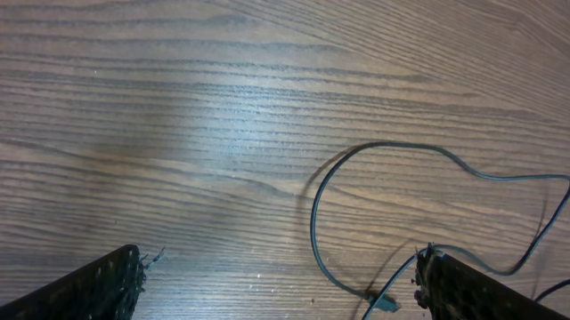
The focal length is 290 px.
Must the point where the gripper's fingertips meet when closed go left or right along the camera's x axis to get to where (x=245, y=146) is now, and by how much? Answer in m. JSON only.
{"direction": "left", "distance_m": 0.031}

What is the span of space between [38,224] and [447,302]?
23.5 centimetres

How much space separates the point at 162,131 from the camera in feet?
0.686

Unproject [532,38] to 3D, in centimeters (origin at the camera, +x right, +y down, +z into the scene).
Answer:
(28.3, -14.0, 33.0)

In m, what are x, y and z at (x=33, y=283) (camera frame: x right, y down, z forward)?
(-0.168, 0.082, 0.190)

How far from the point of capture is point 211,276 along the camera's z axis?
0.753 ft

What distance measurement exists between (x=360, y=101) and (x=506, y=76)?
0.194 m

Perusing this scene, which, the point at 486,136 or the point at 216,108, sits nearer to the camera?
the point at 216,108

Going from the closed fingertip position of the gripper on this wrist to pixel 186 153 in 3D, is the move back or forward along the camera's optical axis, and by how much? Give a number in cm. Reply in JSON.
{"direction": "forward", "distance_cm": 12.0}

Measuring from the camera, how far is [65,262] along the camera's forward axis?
195 millimetres

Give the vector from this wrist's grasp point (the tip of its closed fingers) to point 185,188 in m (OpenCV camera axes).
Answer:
(-0.074, -0.012, 0.122)

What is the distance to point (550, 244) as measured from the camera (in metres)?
0.372

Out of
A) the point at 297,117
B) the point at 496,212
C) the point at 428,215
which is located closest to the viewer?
the point at 297,117

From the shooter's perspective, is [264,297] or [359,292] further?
[359,292]

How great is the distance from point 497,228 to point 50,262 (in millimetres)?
431

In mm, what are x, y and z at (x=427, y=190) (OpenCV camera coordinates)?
(146, 31, 296)

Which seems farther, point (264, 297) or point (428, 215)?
point (428, 215)

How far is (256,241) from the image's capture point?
0.239 m

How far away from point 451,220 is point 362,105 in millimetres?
165

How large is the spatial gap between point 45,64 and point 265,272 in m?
0.216

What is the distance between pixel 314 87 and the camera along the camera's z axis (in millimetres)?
245

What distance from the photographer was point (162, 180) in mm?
212

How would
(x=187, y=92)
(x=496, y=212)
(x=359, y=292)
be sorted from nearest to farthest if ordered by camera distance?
1. (x=187, y=92)
2. (x=359, y=292)
3. (x=496, y=212)

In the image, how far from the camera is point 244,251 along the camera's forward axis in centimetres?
23.7

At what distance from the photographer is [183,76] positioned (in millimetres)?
211

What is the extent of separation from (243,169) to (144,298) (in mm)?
121

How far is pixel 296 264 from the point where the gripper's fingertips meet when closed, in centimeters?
16.8
